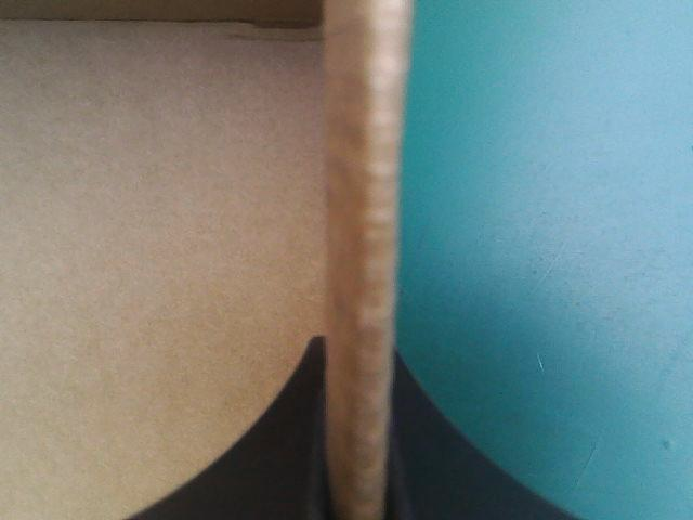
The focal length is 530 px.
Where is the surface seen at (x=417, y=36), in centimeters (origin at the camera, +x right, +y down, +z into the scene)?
(5.6, -15.5, 41.9)

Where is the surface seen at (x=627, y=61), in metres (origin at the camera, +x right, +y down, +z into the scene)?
(0.183, -0.113, 0.351)

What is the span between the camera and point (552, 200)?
34.9cm

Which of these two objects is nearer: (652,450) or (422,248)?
(652,450)

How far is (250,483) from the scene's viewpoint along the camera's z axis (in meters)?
0.066

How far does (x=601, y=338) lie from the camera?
12.64 inches

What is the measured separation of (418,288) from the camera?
37.3 cm

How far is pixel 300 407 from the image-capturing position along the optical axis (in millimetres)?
87

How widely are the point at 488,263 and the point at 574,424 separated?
4.23 inches

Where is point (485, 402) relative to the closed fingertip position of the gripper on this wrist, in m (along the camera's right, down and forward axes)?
(0.087, 0.074, 0.217)

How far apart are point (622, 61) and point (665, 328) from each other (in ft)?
0.566

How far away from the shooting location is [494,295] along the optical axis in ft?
1.152

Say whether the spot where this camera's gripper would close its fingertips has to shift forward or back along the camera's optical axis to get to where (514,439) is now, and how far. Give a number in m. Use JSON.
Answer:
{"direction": "forward", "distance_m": 0.206}

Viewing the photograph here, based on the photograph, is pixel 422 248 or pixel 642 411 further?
pixel 422 248

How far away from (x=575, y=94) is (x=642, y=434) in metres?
0.214

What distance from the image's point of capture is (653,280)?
1.040 feet

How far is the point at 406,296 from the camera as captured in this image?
376 mm

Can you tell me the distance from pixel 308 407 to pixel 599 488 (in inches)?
11.35

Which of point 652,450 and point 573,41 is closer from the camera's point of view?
point 652,450

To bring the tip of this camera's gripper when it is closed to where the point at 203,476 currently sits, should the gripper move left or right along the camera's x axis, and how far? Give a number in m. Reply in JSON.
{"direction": "left", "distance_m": 0.019}

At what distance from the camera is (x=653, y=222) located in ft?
1.062

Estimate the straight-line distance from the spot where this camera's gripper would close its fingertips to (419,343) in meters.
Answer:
0.251

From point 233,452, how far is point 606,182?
1.071 feet

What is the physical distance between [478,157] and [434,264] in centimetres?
8.1

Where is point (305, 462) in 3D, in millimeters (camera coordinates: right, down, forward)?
(-5, 30, 72)
